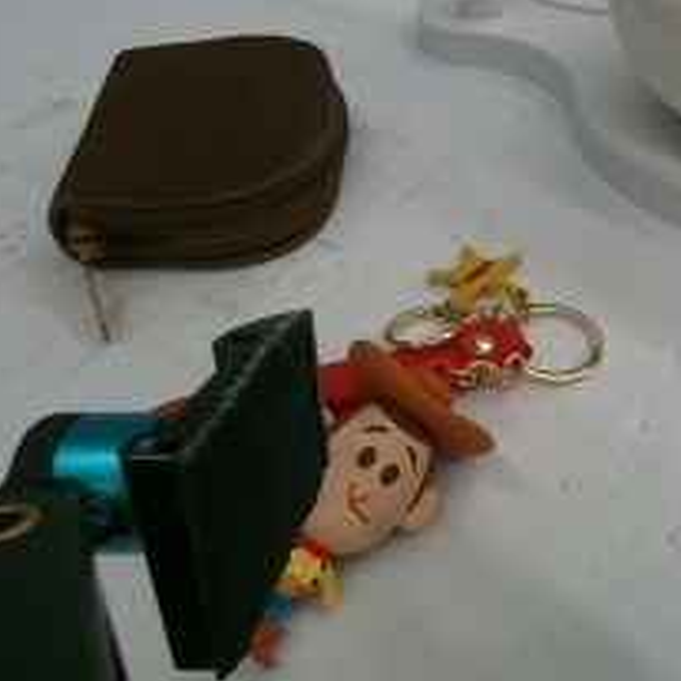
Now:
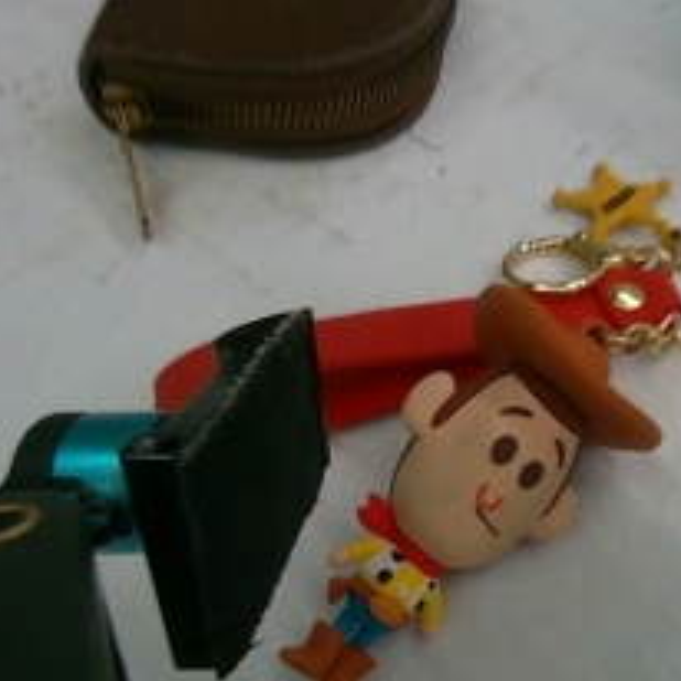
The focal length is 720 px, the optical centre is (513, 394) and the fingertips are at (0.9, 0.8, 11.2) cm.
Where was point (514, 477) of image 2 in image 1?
[376, 477]
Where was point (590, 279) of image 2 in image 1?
[452, 333]
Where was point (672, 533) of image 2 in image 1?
[519, 518]
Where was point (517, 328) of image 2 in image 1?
[372, 370]
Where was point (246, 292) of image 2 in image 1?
[186, 373]
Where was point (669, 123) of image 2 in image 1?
[525, 209]
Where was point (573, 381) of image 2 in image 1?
[415, 405]
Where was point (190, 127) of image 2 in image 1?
[138, 252]
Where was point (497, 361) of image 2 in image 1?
[365, 397]
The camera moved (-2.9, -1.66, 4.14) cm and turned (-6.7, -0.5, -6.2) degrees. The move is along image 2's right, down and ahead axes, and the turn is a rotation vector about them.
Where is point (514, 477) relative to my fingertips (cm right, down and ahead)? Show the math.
Match in image 1: (376, 477)
Lens distortion: small
Without the rotation = (376, 477) rotated by (6.7, 0.5, 6.2) degrees = (380, 378)
Disparity in x = 380 - 514 = -134 px
Pixels from centre = 380 - 513 = -133 px
Depth = (focal length * move right - pixels from centre * move ahead) / disparity = (720 * (-2.9) - (-133) * 4.14) / (-134) = (-2088 - (-550.62)) / (-134) = -1537.38 / (-134) = 11.5 cm
Right of the camera = (x - centre x) * depth / focal length = (514 - 513) * 11.5 / 720 = 0.0 cm
Down from the camera = (y - centre y) * depth / focal length = (477 - 394) * 11.5 / 720 = 1.3 cm
From the fingertips = (right, down, depth) - fingertips = (0.0, 1.3, 11.5) - (0.9, 0.8, 11.2) = (-0.9, 0.5, 0.3) cm
Is that point where the fingertips would close? yes
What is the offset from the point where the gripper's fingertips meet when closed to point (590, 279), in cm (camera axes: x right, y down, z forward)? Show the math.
Match in image 1: (452, 333)
Lens distortion: small
Without the rotation = (452, 333) rotated by (6.7, 0.5, 6.2) degrees = (469, 241)
Disparity in x = 469 - 590 = -121 px
Pixels from centre = 469 - 513 = -44 px
Depth = (focal length * move right - pixels from centre * move ahead) / disparity = (720 * (-2.9) - (-44) * 4.14) / (-121) = (-2088 - (-182.16)) / (-121) = -1905.84 / (-121) = 15.8 cm
Right of the camera = (x - centre x) * depth / focal length = (590 - 513) * 15.8 / 720 = 1.7 cm
Down from the camera = (y - centre y) * depth / focal length = (279 - 394) * 15.8 / 720 = -2.5 cm
From the fingertips = (right, down, depth) - fingertips = (1.7, -2.5, 15.8) - (0.9, 0.8, 11.2) = (0.8, -3.3, 4.6) cm
Is that point where the fingertips would close? no
